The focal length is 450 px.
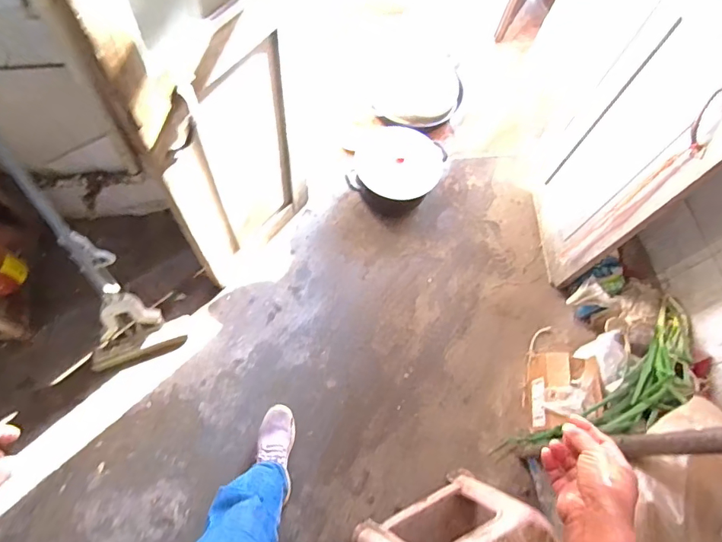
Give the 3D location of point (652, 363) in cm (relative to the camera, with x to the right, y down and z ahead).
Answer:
(73.2, 23.3, 118.5)

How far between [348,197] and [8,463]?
1.253m

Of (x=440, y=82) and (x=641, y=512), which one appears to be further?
(x=440, y=82)

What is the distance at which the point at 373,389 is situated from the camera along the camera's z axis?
1.309 metres

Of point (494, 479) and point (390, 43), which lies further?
point (390, 43)

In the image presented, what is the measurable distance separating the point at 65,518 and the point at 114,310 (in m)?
0.527

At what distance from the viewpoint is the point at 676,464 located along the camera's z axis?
31.91 inches

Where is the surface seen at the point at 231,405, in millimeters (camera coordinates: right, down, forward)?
(-363, 376, 1252)

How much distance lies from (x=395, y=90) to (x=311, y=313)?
0.895m

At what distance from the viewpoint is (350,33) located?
1648 mm

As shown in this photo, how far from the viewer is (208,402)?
1236mm

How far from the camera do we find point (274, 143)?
1.158 meters

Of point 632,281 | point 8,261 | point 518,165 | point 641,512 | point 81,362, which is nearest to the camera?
point 641,512

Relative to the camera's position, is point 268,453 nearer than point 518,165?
Yes

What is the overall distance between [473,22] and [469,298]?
1187 mm

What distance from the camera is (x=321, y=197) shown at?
1.581m

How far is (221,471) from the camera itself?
1187mm

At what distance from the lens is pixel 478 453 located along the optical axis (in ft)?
4.242

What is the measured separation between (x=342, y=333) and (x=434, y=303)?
304 mm

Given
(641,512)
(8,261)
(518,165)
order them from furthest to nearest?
(518,165) → (8,261) → (641,512)

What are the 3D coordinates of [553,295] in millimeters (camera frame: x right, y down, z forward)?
(610, 78, 1478)

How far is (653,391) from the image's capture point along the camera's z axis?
114.5cm

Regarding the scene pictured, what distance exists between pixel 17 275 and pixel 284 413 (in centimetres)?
79.9
